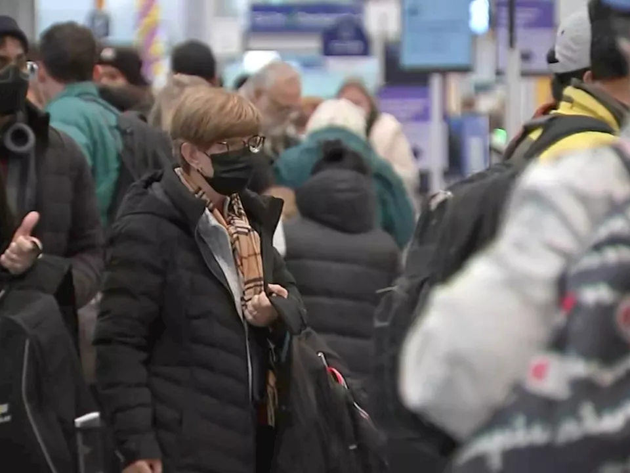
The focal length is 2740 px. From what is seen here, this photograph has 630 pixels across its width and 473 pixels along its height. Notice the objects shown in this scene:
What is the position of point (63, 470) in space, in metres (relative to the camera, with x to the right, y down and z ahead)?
(-0.65, 0.61, 7.12)

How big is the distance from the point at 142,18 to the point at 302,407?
37176mm

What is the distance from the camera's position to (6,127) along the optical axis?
8497 mm

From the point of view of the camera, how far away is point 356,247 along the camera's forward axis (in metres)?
10.9

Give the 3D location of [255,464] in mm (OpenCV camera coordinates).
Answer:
(-161, 616, 7409)

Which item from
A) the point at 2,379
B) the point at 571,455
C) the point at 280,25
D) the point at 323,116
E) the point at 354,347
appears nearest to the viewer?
the point at 571,455

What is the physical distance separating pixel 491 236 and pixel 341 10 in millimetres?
31859

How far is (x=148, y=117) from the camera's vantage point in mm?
12313

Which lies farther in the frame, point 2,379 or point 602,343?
point 2,379

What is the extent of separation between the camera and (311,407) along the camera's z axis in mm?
7270

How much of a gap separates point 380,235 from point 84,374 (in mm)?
3451

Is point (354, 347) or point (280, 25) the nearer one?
point (354, 347)

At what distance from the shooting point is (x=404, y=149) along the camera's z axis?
1926 centimetres

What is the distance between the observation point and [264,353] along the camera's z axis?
24.3ft

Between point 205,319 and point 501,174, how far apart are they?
181 cm

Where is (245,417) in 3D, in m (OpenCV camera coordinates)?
(-0.18, 0.48, 7.23)

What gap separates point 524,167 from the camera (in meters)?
5.61

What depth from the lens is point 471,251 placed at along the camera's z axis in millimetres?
5359

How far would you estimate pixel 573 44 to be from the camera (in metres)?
6.53

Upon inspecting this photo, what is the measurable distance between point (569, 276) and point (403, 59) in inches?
713

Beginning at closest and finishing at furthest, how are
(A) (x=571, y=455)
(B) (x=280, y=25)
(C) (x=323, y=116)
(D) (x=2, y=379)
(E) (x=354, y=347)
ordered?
(A) (x=571, y=455)
(D) (x=2, y=379)
(E) (x=354, y=347)
(C) (x=323, y=116)
(B) (x=280, y=25)

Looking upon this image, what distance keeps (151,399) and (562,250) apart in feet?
14.4

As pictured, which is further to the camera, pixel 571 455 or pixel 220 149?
pixel 220 149
